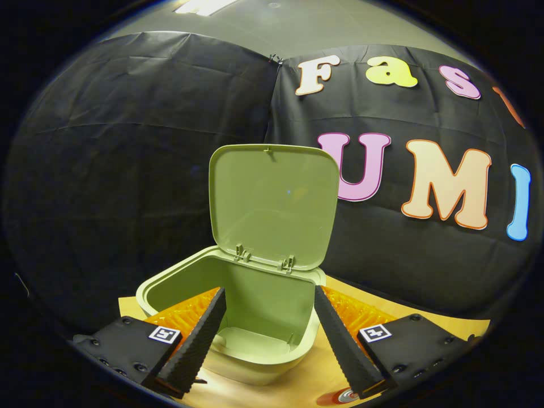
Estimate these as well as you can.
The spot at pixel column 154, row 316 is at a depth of 7.5 centimeters.
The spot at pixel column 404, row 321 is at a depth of 5.8 centimeters.
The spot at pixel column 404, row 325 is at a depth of 5.5 centimeters.
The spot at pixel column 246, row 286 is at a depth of 28.1 centimeters.
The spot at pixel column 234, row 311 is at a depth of 32.2 centimeters.
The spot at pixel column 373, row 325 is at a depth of 6.9 centimeters.
